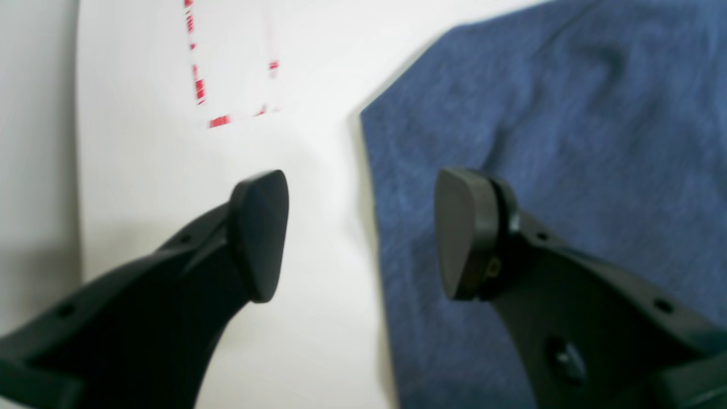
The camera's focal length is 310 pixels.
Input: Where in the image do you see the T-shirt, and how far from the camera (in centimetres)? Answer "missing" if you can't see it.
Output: (568, 142), 20.6 centimeters
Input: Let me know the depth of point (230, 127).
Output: 26.5 centimeters
